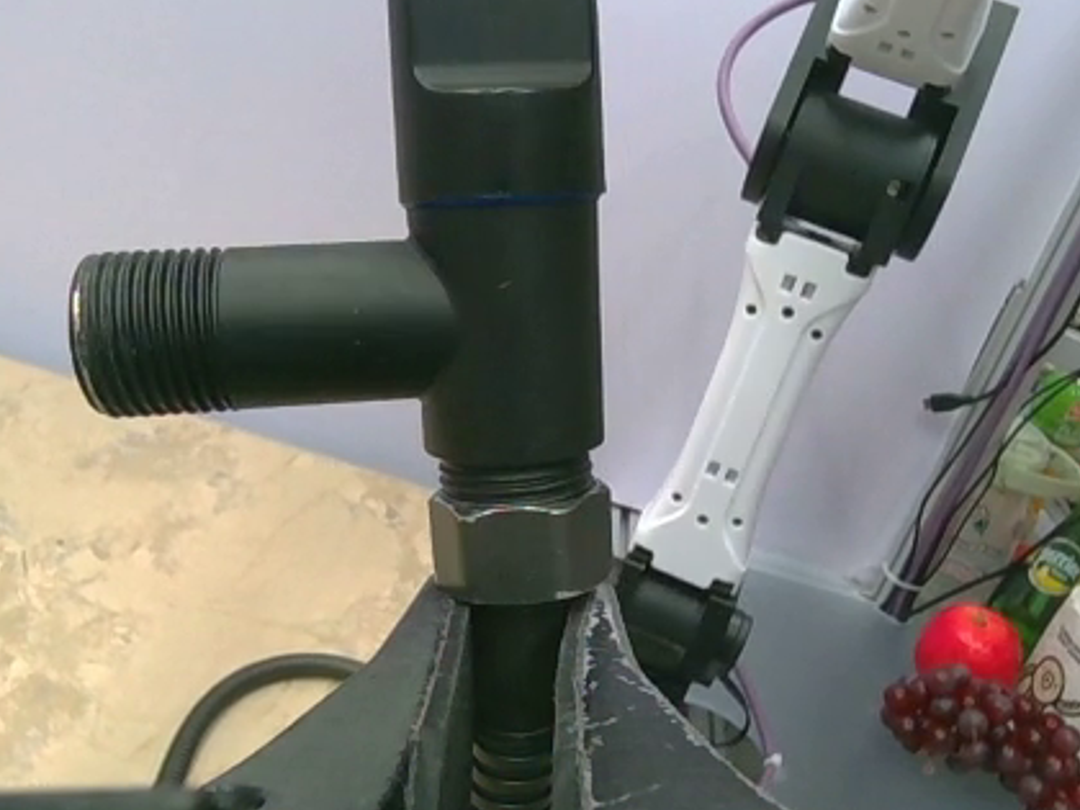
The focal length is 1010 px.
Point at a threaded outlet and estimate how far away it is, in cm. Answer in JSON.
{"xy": [140, 304], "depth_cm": 11.3}
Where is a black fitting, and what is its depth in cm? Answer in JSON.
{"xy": [335, 322], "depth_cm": 11.7}
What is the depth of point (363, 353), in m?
0.12
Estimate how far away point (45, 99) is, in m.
0.80
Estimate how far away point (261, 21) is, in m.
0.76
